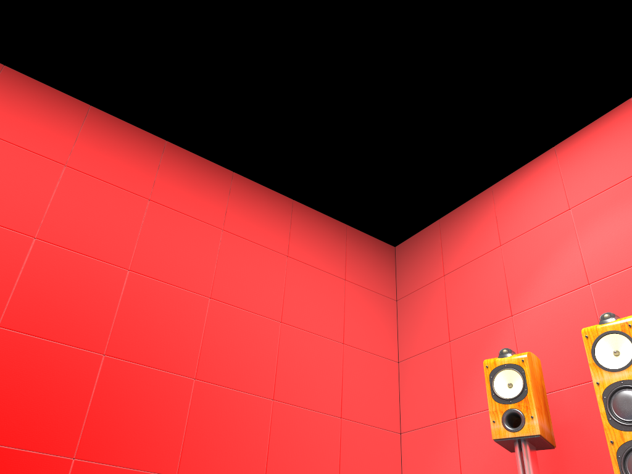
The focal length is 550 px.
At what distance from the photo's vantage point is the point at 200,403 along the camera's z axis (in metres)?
2.95

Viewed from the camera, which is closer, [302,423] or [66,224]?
[66,224]

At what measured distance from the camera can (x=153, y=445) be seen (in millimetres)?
2720

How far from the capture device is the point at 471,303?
356 cm

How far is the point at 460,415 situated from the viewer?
3.30 m

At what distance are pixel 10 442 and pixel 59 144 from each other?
163 cm

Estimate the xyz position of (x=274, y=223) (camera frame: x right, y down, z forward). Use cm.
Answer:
(-29, -10, 385)

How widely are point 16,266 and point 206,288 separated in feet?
3.35

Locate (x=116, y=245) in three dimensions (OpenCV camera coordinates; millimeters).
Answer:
(-1121, 47, 3081)

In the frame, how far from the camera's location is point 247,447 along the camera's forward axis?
2997 mm

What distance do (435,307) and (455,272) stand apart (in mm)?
279

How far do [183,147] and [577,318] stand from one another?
2625mm

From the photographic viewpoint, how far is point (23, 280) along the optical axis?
2707 mm

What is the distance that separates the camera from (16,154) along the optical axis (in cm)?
298

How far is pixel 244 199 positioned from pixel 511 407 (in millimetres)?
2193

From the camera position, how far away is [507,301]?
3.32m

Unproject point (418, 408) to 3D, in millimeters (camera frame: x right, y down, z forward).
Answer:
(678, 1129, 3609)

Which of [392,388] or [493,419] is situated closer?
[493,419]

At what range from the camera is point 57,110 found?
3244 millimetres

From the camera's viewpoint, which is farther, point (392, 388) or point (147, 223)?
point (392, 388)

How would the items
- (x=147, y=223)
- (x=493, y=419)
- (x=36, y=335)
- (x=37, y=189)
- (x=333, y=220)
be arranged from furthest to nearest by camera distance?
(x=333, y=220)
(x=147, y=223)
(x=37, y=189)
(x=36, y=335)
(x=493, y=419)

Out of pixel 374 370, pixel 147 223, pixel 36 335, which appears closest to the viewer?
pixel 36 335

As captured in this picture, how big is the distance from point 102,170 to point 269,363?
1.52m
